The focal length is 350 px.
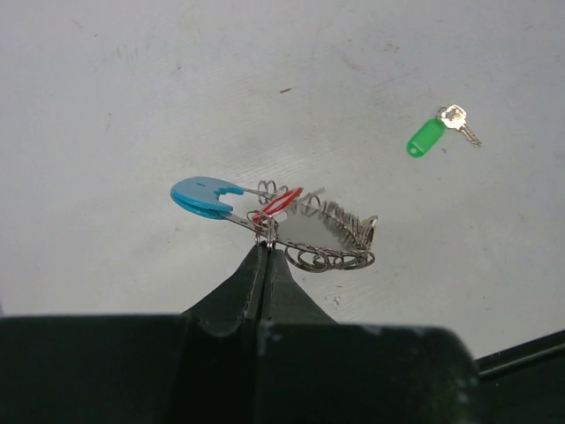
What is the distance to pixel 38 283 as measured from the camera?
39.4 centimetres

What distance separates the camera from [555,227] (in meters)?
0.366

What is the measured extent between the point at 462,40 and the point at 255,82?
232 millimetres

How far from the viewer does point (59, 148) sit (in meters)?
0.397

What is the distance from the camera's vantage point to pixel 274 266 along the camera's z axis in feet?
0.391

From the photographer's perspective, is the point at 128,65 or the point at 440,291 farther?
the point at 128,65

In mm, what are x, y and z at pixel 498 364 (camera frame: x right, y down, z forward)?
(233, 159, 367)

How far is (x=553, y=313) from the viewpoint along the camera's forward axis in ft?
1.195

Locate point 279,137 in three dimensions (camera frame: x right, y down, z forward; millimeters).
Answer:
(-1, -87, 384)

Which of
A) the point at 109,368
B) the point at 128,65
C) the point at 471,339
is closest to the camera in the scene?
the point at 109,368

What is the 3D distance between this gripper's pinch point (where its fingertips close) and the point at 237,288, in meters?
0.053

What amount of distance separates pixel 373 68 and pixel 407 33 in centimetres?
5.4

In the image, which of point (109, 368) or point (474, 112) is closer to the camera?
point (109, 368)

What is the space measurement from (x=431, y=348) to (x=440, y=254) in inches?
14.81

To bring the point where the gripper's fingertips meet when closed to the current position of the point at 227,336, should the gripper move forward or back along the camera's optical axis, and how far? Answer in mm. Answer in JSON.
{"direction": "back", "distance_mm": 104}

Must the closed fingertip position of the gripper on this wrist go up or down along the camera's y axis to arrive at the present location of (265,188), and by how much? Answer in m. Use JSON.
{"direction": "up", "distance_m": 0.047}

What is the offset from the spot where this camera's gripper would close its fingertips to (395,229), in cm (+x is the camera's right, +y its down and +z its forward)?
(12.9, -0.3, 22.6)

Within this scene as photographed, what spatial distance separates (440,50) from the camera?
0.377 metres

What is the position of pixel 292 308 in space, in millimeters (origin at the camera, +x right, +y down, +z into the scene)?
(3, 22, 83)

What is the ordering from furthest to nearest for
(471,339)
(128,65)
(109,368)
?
1. (128,65)
2. (471,339)
3. (109,368)

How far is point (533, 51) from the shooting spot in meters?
0.372

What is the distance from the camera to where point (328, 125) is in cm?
38.2

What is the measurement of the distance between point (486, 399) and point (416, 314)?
115mm

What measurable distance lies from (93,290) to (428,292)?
0.372m

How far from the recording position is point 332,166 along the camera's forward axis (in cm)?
38.0

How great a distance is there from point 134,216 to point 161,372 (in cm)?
39.0

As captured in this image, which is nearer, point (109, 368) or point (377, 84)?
point (109, 368)
